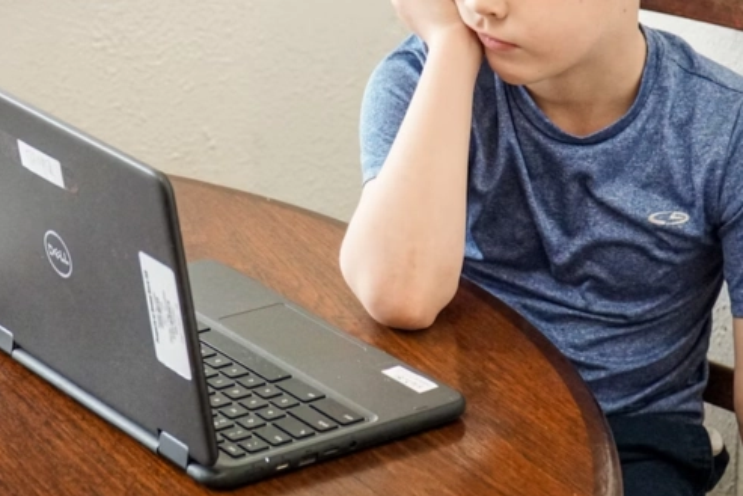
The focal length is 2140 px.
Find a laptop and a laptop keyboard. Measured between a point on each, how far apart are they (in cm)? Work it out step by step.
Laptop: at (148, 303), depth ~ 134.0 cm
Laptop keyboard: at (262, 400), depth ~ 144.5 cm
Gap in the image plane ~ 9.6 cm
Depth gap = 144.5 - 134.0 = 10.5 cm
Distance = sqrt(gap in the image plane**2 + depth gap**2) = sqrt(9.6**2 + 10.5**2) = 14.2 cm
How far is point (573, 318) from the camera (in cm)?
177.6
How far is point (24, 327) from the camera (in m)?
1.501
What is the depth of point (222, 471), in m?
1.366
